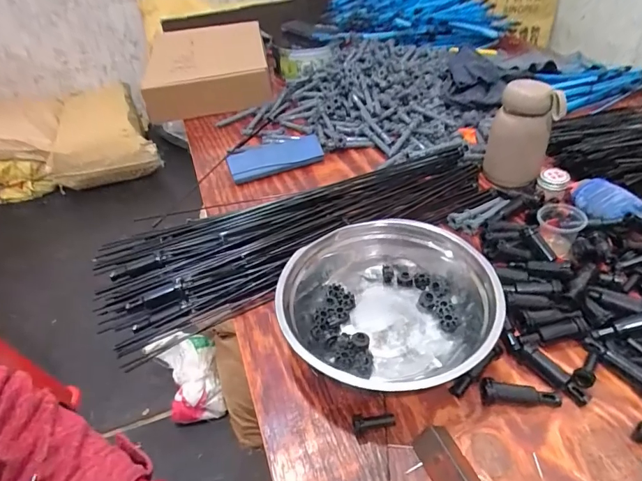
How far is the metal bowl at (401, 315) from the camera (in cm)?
44.4
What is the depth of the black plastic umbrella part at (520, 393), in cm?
38.2
